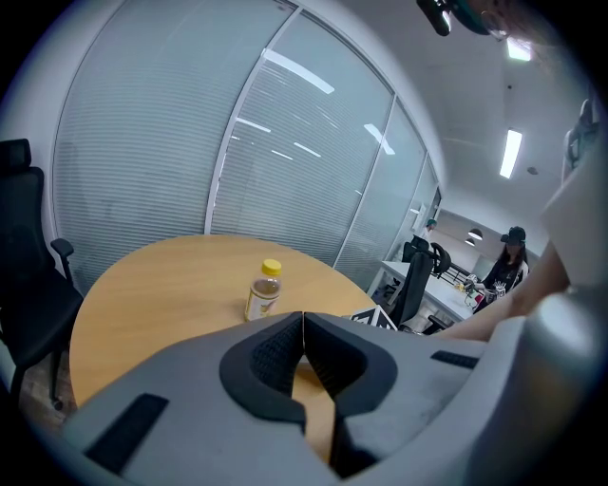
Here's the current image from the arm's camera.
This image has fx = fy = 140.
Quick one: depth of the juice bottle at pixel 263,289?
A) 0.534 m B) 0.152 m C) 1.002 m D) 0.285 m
D
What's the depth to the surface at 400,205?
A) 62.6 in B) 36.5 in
A
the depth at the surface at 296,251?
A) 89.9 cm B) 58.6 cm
A
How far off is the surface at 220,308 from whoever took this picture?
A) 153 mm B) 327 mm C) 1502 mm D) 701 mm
B
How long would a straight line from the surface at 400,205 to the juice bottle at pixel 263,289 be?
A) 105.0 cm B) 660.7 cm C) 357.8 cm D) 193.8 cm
D
